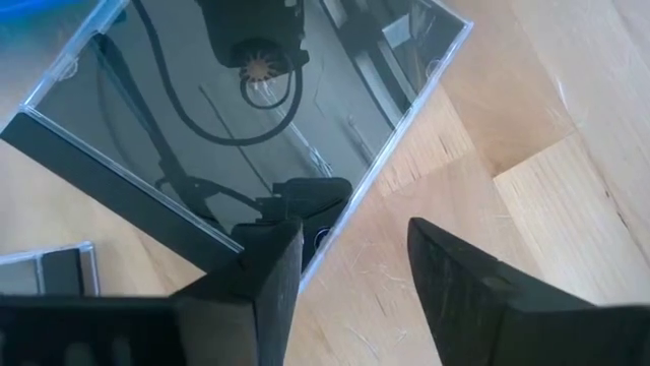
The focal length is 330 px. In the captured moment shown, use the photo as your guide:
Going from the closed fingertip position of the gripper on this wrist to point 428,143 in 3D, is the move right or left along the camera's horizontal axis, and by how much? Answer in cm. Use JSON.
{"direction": "right", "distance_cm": 3.4}

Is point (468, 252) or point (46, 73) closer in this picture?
point (468, 252)

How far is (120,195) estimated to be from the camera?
130 millimetres

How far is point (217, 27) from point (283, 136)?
0.177 feet

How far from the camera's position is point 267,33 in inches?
5.49

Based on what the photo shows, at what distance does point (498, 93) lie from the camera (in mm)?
145

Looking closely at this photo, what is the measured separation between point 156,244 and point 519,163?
15.6cm

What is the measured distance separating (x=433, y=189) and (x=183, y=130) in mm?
106

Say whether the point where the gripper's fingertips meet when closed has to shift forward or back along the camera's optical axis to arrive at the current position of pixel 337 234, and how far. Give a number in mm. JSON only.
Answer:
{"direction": "forward", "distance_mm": 25}

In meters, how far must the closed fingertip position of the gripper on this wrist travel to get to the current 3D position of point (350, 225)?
0.03

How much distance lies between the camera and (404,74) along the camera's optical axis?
0.14 m

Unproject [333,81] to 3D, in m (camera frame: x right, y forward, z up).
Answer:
(0.004, 0.140, 0.043)

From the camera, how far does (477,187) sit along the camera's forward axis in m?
0.14

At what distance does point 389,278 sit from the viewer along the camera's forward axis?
0.14 m

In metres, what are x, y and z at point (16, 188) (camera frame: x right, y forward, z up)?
(-0.121, 0.129, -0.002)

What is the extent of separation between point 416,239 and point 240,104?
8.9 cm

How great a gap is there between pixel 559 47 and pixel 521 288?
13.9cm

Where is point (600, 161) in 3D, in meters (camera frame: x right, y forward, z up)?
(0.124, 0.146, 0.010)

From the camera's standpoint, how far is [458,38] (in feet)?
0.48

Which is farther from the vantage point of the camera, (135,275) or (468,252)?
(135,275)

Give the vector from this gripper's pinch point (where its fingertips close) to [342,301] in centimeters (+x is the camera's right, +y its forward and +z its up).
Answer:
(-0.3, 2.3, -2.9)

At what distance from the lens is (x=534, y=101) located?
0.15m

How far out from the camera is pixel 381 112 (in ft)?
0.46

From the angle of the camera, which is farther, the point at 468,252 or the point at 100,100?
the point at 100,100

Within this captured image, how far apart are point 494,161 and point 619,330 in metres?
0.12
